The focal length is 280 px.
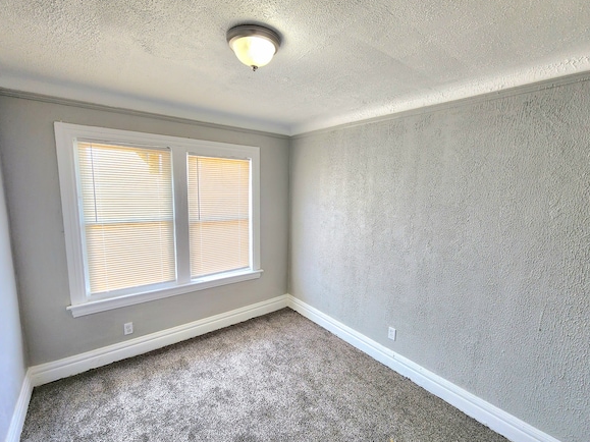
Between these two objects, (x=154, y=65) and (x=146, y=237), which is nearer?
(x=154, y=65)

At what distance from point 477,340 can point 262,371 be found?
5.63 ft

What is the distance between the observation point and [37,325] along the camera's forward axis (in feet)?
7.16

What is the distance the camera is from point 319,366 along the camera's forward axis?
2.51 meters

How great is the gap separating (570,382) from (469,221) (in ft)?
3.47

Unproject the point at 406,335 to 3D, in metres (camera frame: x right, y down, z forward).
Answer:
(0.97, 1.00, 2.40)

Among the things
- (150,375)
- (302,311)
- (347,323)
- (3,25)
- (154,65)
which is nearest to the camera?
(3,25)

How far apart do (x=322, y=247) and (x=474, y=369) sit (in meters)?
1.75

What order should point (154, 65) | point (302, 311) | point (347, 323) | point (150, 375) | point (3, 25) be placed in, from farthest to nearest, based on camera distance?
point (302, 311) → point (347, 323) → point (150, 375) → point (154, 65) → point (3, 25)

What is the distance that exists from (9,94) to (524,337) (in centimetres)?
380

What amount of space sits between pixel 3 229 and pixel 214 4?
6.67 feet

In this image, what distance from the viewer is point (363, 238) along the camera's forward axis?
2.74 meters

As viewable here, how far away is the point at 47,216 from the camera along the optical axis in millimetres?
2175

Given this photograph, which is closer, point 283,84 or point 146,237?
point 283,84

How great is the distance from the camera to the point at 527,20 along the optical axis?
4.03ft

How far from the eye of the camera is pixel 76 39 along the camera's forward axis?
1.48m

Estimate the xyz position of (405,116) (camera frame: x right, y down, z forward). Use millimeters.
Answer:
(909, -858, 2330)

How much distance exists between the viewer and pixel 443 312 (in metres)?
2.13

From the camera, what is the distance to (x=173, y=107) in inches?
103

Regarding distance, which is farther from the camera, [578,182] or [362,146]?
[362,146]

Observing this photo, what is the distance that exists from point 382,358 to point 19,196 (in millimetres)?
3244

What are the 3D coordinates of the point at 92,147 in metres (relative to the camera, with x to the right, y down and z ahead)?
(-1.67, -0.61, 2.33)

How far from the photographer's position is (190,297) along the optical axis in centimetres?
293
